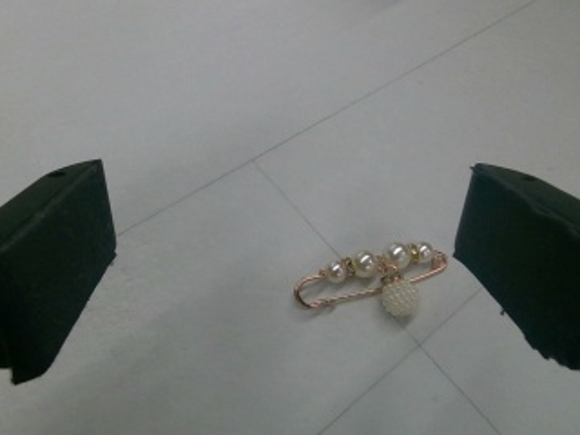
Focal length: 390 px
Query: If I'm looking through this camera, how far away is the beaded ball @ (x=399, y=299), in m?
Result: 0.133 m.
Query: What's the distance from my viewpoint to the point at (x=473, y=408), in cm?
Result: 12.4 cm.
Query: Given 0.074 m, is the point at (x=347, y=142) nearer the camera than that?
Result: No.
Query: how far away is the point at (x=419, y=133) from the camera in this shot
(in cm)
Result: 17.9 cm.
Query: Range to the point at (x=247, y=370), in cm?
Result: 12.3 cm.
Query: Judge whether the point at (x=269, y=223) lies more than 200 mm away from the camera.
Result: No.
